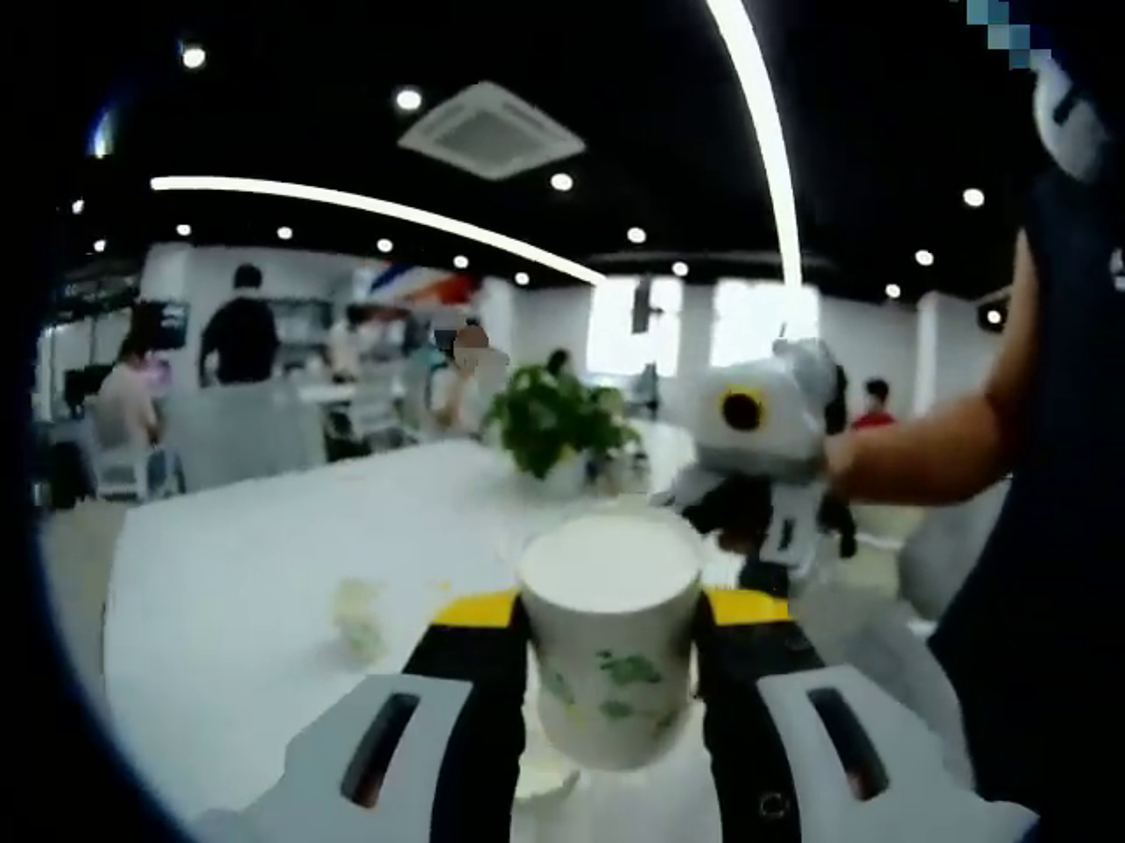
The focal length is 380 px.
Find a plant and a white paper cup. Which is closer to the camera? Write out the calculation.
Plant: at (549, 417), depth ≈ 80.0 cm
White paper cup: at (607, 578), depth ≈ 9.1 cm
Compare the depths: 9.1 < 80.0
Answer: white paper cup
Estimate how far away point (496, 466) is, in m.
1.118
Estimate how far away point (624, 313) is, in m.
5.978
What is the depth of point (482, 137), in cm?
177.4
